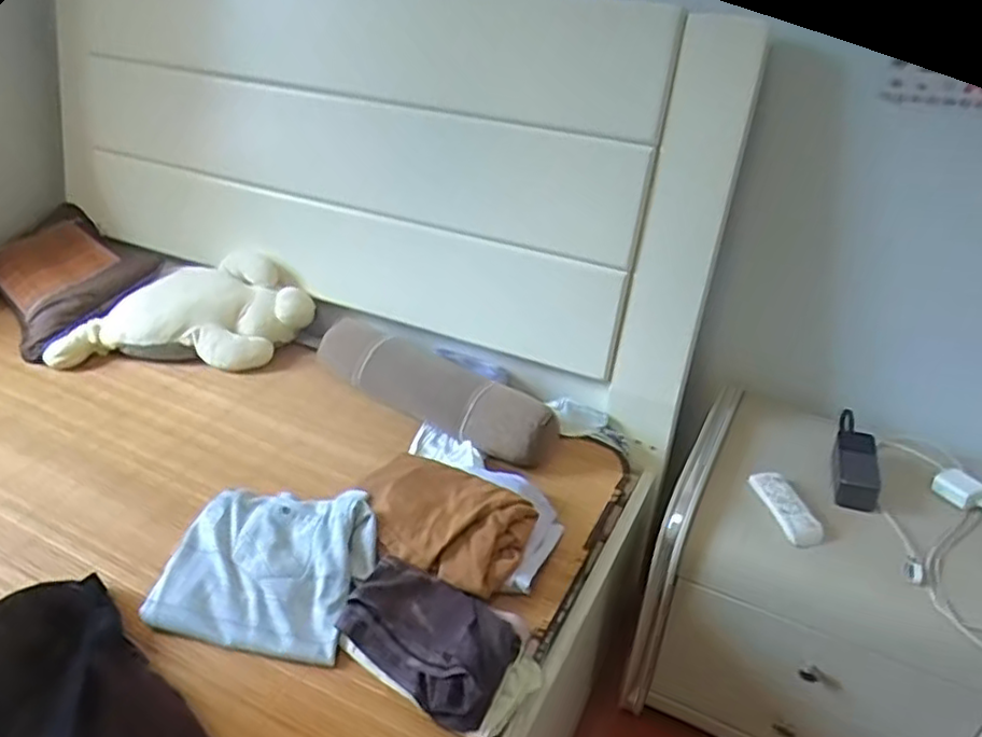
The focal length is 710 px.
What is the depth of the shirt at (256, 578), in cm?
90.3
